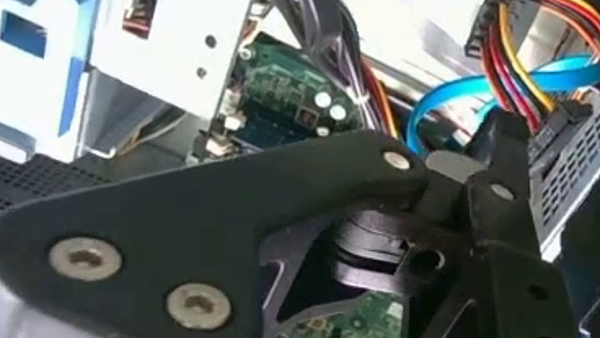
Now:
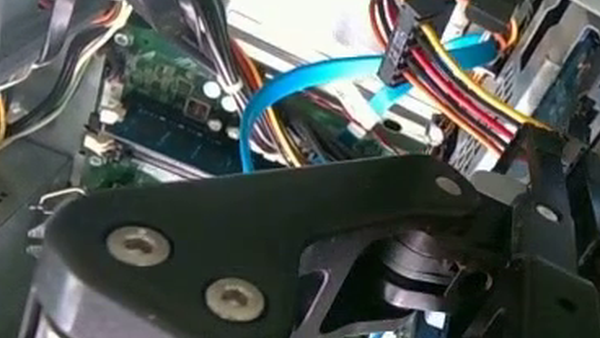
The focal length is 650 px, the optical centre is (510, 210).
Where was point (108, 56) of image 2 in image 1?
[234, 68]
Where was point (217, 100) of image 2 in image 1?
[326, 109]
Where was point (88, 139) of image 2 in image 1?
[210, 143]
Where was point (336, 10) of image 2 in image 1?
[435, 29]
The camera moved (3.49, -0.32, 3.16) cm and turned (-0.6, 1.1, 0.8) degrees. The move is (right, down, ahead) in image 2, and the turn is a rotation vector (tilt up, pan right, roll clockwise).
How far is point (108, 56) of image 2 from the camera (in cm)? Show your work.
In image 1: (234, 68)
Lens distortion: small
Corrected for the turn = (234, 68) rotated by (0.6, -1.1, -0.8) degrees = (216, 64)
Shift in x = 216 − 108 = 108 px
Pixels from centre = 216 − 510 = -294 px
Depth = (focal length × move right − pixels from centre × move ahead) / shift = (650 × 3.49 − (-294) × 3.16) / 108 = (2268.5 − (-929.04)) / 108 = 3197.54 / 108 = 29.6 cm
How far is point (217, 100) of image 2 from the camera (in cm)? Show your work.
In image 1: (326, 109)
Lens distortion: small
Corrected for the turn = (326, 109) rotated by (0.6, -1.1, -0.8) degrees = (311, 104)
Shift in x = 311 − 217 = 94 px
Pixels from centre = 311 − 510 = -199 px
Depth = (focal length × move right − pixels from centre × move ahead) / shift = (650 × 3.49 − (-199) × 3.16) / 94 = (2268.5 − (-628.84)) / 94 = 2897.34 / 94 = 30.8 cm
